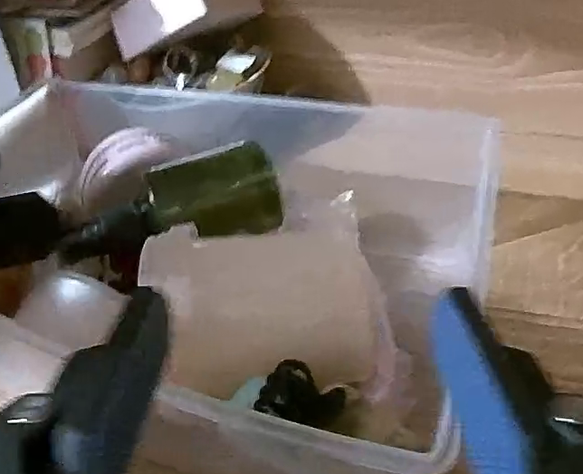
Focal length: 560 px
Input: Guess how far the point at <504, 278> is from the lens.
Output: Looks like 26.0 cm.
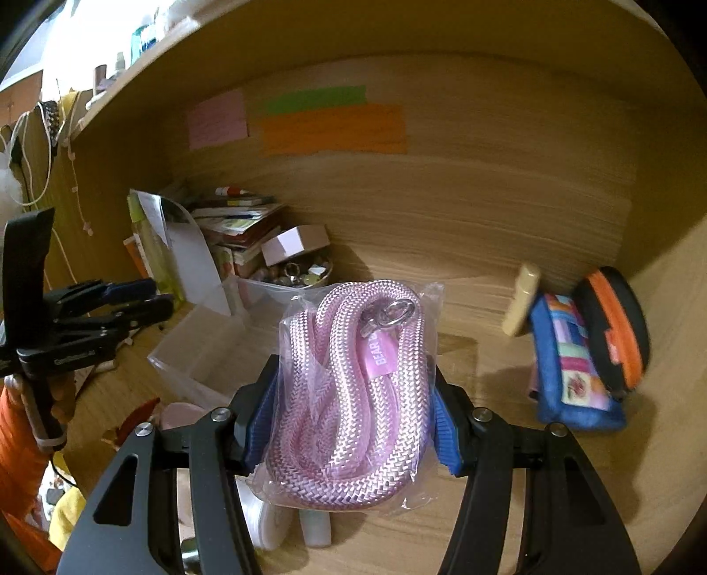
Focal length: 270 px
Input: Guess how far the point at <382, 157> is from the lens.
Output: Looks like 31.0 cm.
